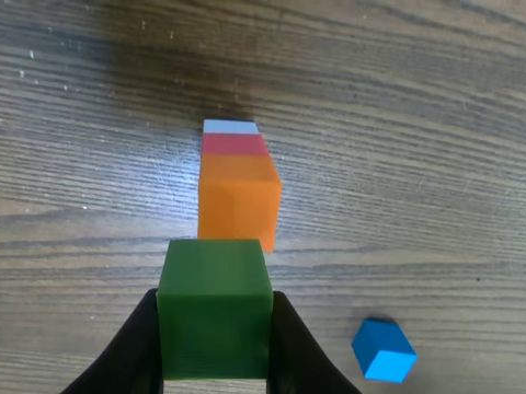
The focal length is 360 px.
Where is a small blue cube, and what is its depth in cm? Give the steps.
Location: (383, 350)
Endpoints: (358, 363), (407, 338)
Span in pixels = √((407 - 358)² + (363 - 338)²) = 55 px
Physical span ≈ 3.4 cm
Distance from the camera = focal length × physical span / span in pixels = 360 × 3.4 / 55 = 22.3 cm
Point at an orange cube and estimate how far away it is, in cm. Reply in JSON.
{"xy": [238, 197], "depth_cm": 11.2}
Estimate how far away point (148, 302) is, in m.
0.09
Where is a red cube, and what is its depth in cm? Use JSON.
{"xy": [230, 142], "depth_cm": 14.4}
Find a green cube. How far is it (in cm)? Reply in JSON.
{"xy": [215, 290], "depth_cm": 8.3}
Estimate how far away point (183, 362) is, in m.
0.09
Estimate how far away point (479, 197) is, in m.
0.20
